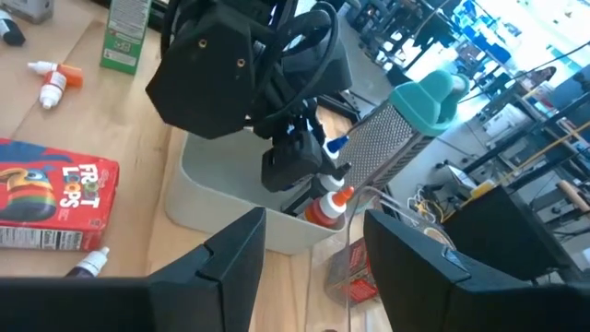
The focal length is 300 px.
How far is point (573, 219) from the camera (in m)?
2.405
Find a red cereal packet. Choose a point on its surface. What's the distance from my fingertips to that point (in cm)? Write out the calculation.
Where the fingertips would meet: pixel (321, 218), depth ≈ 10.9 cm
Red cereal packet: pixel (58, 183), depth ≈ 24.0 cm
Ahead = object depth - fingertip depth = 24.0 - 10.9 = 13.1 cm
Right of the fingertips ≈ -20.0 cm
Down from the fingertips ≈ -0.5 cm
Distance = √(ahead² + right² + down²) = √(13.1² + (-20.0)² + (-0.5)²) = 23.9 cm
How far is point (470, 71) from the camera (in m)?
4.340
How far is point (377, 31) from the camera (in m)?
4.319
